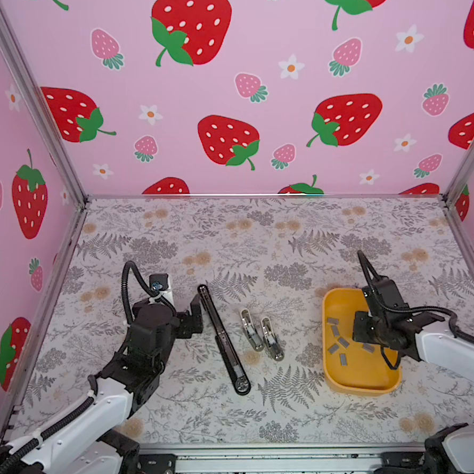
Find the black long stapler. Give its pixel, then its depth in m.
(242, 385), 0.851 m
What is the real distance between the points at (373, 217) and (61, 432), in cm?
98.8
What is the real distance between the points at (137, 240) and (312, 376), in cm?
61.0
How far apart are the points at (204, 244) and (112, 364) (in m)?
0.529
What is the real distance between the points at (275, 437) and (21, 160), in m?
0.898
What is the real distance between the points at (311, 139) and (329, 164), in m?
0.115
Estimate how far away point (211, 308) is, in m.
0.969
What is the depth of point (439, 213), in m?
1.204
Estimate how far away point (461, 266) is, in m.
1.083
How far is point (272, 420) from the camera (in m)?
0.822
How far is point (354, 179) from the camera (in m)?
1.226
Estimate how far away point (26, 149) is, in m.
0.990
